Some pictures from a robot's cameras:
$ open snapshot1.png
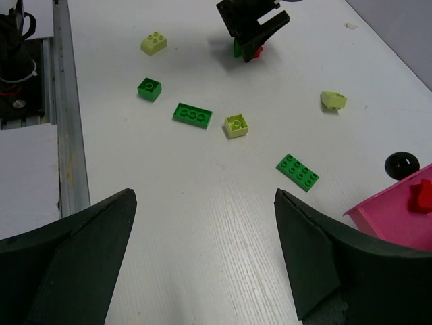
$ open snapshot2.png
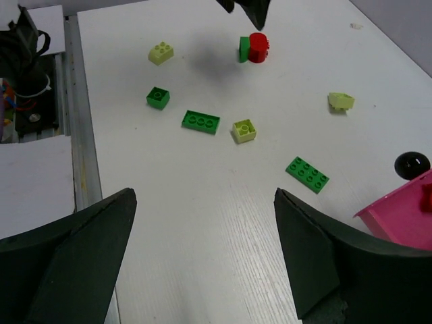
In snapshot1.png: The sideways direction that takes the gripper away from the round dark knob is left.
